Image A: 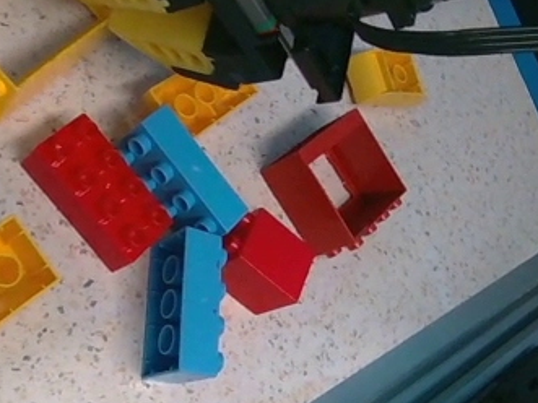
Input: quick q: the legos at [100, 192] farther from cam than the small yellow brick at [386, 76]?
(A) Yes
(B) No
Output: B
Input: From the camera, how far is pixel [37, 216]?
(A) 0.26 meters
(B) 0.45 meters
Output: A
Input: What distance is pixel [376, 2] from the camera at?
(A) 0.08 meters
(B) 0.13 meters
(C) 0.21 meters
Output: C
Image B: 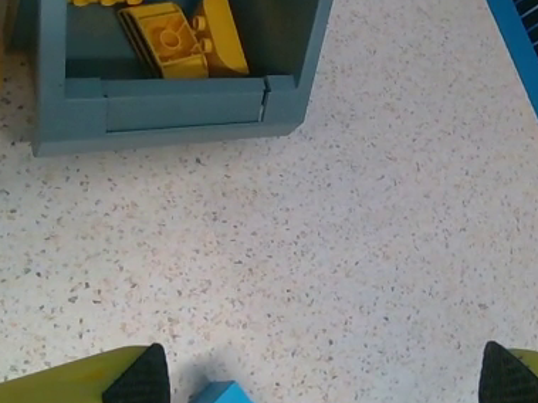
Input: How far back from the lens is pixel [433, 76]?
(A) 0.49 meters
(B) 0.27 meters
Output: A
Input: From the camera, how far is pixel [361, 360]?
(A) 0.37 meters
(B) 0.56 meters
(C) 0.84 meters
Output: A
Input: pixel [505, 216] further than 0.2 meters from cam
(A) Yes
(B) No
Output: A
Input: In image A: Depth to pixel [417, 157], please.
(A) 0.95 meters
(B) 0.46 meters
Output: B
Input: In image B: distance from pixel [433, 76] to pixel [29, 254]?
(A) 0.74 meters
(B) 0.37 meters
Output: B
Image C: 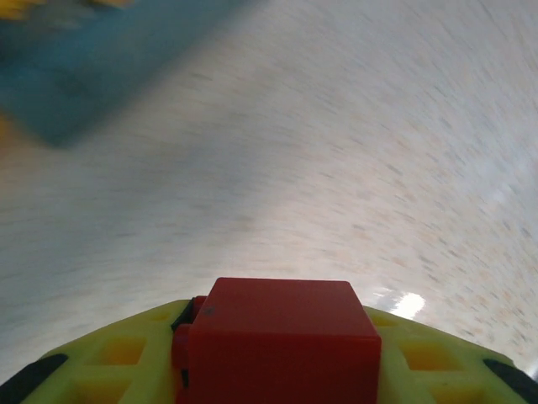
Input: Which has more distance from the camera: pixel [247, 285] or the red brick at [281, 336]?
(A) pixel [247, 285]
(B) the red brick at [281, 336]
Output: A
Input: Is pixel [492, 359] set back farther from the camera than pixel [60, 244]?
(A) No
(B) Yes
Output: A
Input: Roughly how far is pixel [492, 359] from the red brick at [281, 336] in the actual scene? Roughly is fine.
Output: 0.04 meters
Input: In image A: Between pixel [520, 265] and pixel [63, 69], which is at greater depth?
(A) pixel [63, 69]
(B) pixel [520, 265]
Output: B
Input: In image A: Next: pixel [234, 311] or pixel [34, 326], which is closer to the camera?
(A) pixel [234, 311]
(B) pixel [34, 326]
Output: B
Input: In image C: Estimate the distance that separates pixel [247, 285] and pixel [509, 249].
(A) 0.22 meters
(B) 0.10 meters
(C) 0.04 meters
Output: A
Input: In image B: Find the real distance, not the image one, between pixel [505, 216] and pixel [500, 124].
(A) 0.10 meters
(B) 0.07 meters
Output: A
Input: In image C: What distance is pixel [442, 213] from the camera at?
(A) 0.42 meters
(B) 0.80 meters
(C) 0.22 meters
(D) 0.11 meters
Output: C
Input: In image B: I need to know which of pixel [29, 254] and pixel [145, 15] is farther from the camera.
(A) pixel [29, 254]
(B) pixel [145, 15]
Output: B
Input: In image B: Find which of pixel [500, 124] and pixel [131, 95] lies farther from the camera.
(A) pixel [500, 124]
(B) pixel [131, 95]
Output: A
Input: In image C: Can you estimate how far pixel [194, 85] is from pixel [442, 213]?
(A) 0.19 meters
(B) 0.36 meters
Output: A
